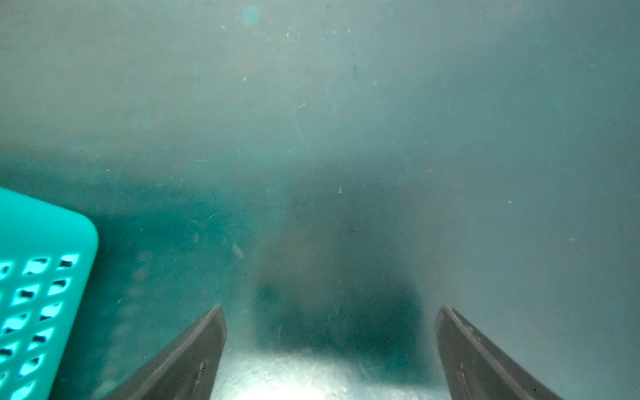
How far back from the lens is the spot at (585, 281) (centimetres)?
10.9 cm

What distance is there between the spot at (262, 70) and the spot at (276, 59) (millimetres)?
11 mm

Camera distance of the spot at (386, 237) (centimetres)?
11.8 cm

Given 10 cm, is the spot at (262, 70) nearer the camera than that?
No

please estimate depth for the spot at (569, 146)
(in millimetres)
121 mm

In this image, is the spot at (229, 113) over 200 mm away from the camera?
No

